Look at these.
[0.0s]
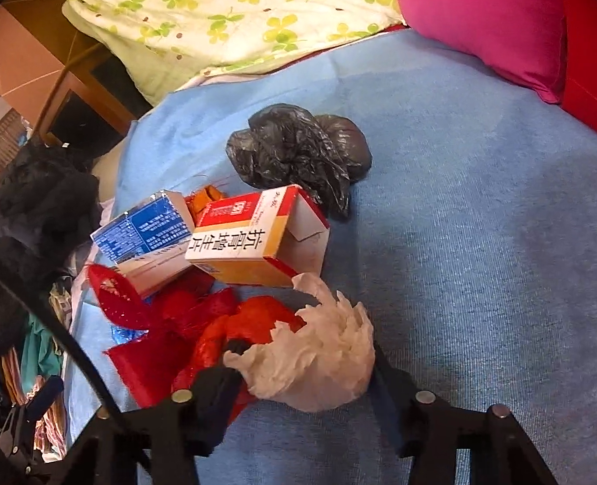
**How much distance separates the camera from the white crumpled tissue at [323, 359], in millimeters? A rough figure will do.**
89 mm

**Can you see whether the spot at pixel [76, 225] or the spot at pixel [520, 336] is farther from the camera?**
the spot at pixel [76, 225]

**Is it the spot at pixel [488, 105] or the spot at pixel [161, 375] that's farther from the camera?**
the spot at pixel [488, 105]

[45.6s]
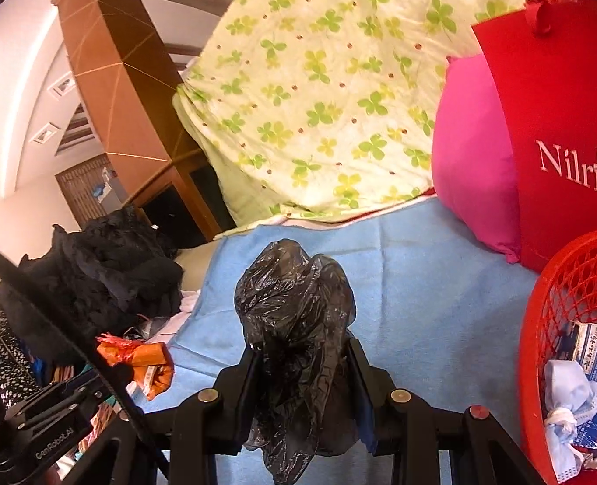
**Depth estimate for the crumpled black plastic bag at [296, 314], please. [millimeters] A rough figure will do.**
109 mm

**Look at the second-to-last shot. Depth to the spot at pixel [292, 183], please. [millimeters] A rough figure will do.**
179 mm

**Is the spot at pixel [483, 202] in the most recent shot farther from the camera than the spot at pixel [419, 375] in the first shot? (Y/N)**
Y

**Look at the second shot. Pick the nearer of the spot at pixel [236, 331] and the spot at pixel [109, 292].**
the spot at pixel [236, 331]

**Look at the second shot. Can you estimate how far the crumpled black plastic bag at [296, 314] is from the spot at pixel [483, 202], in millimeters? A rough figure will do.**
381 mm

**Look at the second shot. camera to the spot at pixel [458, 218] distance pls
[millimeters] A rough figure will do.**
500 mm

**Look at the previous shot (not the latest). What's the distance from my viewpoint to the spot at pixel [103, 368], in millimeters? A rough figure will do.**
245 mm

